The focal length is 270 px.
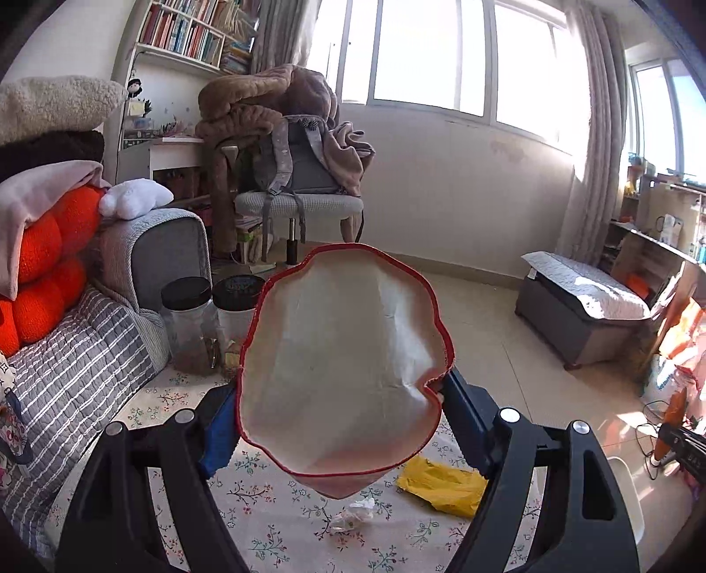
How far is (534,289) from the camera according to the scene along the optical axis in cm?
115.8

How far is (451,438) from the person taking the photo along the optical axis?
0.356 metres

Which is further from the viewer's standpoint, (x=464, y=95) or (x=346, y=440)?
(x=464, y=95)

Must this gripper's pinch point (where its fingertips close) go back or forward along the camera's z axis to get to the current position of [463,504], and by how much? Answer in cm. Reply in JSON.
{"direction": "forward", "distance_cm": 10.2}

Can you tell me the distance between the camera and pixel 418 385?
8.7 cm

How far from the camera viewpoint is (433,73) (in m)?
1.256

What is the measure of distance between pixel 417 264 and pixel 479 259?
438 mm

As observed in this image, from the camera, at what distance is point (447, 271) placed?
1740 millimetres

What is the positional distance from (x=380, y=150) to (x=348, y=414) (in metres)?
1.738

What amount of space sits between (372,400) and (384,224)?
173.6 cm

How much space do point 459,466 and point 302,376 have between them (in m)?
0.351

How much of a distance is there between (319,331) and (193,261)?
527mm

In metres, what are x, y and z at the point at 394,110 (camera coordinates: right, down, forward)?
(0.290, -1.130, 1.406)

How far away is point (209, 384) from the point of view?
1.346ft

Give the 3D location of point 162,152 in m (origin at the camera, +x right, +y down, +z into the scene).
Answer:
(-0.675, -0.510, 0.724)

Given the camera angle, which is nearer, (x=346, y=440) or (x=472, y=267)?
(x=346, y=440)

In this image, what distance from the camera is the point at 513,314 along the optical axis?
1.315m

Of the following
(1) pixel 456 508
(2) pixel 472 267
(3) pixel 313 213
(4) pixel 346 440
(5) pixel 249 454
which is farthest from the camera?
(2) pixel 472 267

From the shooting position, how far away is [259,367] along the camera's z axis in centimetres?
9.1

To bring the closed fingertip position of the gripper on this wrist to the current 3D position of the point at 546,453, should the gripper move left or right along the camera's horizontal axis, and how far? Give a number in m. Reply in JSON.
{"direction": "right", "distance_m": 0.059}

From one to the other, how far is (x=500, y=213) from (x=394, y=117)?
90.6cm

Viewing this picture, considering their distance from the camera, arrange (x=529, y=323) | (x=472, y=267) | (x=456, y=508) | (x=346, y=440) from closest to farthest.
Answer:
(x=346, y=440)
(x=456, y=508)
(x=529, y=323)
(x=472, y=267)

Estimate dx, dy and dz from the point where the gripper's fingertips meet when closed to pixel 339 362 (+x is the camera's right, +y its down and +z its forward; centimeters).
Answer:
(-0.3, -1.1, -3.9)

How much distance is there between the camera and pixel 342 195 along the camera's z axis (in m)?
0.982

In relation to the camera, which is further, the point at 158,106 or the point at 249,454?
the point at 158,106

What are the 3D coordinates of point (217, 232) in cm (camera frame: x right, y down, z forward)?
(-54.9, -25.3, 103.6)

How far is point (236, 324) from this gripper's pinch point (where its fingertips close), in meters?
0.314
